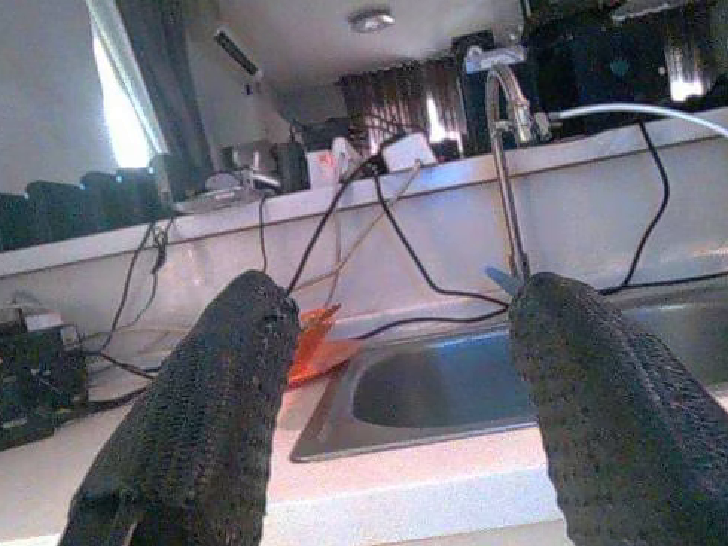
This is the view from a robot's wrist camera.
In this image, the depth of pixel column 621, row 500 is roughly 6.8 cm.
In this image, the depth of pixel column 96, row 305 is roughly 95.4 cm.
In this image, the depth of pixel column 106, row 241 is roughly 93.2 cm.
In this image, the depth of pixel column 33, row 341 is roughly 85.3 cm.
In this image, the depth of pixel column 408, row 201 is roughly 90.4 cm.
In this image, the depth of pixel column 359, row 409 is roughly 62.9 cm.
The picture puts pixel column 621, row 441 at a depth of 6.8 cm.
